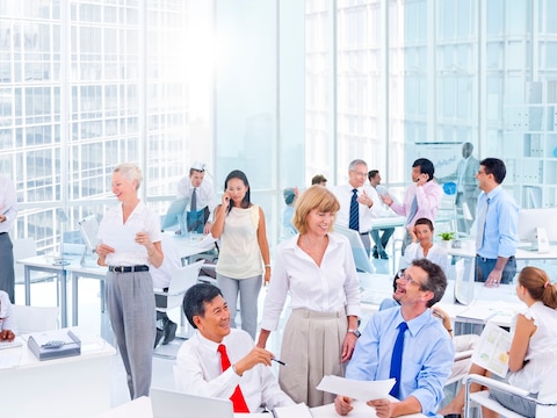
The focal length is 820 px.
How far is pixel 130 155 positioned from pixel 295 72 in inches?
94.7

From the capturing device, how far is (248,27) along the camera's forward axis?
10243 mm

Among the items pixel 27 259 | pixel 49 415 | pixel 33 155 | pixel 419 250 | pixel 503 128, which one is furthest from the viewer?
pixel 503 128

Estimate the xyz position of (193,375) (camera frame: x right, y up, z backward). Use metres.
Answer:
(-0.37, -0.72, -3.51)

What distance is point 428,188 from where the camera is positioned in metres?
7.73

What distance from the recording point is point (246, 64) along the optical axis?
33.7 ft

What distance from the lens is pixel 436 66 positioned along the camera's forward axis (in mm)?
11661

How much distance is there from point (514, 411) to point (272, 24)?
7030mm

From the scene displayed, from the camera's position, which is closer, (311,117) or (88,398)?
(88,398)

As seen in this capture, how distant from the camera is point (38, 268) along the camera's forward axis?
7.18 meters

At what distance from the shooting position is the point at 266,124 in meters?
10.5

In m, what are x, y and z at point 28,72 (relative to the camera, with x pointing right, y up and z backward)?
(-3.04, 1.66, -9.82)

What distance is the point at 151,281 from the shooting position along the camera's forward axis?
515cm

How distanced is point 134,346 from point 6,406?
1.10 meters

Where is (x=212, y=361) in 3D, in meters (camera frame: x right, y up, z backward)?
(-0.29, -0.68, -3.63)

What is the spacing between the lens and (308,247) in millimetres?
4082

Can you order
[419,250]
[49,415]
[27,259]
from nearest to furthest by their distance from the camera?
[49,415], [419,250], [27,259]

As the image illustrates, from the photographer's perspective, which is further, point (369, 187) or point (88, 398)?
point (369, 187)

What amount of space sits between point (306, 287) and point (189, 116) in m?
6.72

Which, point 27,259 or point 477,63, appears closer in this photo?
point 27,259

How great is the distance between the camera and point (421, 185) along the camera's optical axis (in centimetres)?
772

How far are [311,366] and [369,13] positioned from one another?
27.9 feet

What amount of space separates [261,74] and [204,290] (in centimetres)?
700
